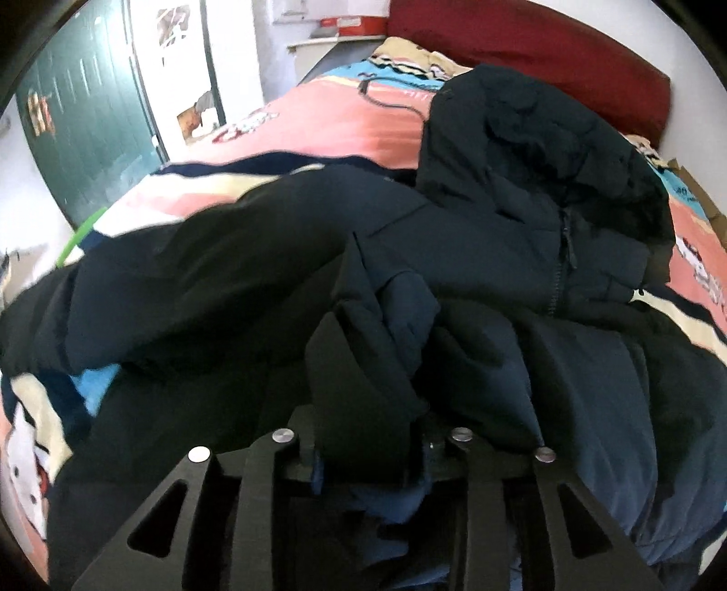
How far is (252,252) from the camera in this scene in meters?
0.151

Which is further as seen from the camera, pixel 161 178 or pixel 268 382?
pixel 161 178

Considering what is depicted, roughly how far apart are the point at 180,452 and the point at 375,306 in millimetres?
115

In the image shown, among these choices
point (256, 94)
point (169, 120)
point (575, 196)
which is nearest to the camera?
point (575, 196)

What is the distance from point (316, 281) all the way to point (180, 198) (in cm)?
26.7

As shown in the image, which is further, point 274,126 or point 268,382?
point 274,126

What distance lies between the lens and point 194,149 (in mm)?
366

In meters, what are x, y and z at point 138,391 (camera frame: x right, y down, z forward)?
(-0.133, 0.046, 0.116)

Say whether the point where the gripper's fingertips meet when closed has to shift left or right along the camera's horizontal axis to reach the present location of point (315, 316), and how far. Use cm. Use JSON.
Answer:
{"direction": "left", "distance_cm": 2.8}

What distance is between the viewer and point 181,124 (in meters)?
1.621

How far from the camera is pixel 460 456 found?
71 millimetres

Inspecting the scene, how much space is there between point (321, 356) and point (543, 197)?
0.219 m

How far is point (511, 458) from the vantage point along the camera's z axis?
0.221 feet

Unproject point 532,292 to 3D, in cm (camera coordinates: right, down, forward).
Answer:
(11.0, -1.2, 16.6)

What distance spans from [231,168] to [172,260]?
0.714 feet

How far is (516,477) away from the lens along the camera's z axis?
0.195 ft

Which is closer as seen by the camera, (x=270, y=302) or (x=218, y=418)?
(x=218, y=418)

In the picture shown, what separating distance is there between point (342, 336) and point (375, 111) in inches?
20.13

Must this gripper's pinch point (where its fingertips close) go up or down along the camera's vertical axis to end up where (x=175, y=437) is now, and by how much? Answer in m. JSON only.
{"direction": "down", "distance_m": 0.025}

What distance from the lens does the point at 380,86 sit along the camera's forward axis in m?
0.595

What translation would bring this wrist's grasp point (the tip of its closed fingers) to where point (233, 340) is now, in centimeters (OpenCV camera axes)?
(-7.3, -2.1, 0.7)

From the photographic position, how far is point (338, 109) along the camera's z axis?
1.434ft

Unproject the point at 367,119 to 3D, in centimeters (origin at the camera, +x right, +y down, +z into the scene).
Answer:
(-0.3, -32.5, 39.5)

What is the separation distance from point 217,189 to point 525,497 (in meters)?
0.358

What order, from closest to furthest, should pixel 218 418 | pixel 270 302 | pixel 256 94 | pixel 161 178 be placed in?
pixel 218 418
pixel 270 302
pixel 161 178
pixel 256 94

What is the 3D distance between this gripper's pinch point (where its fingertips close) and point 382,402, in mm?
53

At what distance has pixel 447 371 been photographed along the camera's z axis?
10.5cm
